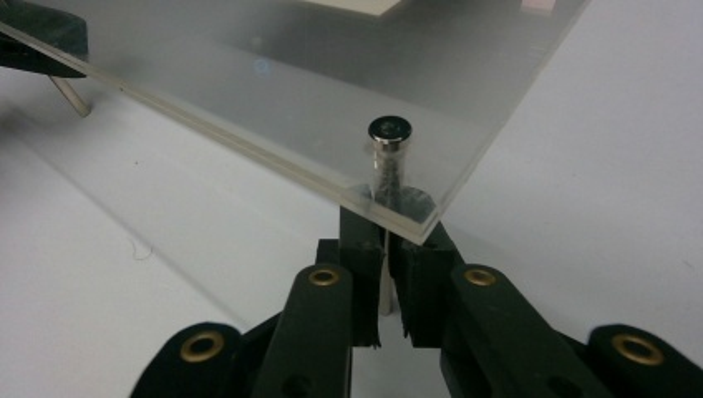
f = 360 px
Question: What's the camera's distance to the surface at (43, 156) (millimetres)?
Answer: 197 mm.

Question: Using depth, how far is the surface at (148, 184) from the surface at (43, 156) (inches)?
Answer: 3.2 in.

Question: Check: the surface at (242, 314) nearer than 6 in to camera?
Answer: Yes.

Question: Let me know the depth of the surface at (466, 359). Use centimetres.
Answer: 6.5 cm.

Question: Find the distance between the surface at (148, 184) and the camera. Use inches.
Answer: 6.6 in.

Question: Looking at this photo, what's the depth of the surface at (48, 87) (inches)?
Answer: 9.3 in.

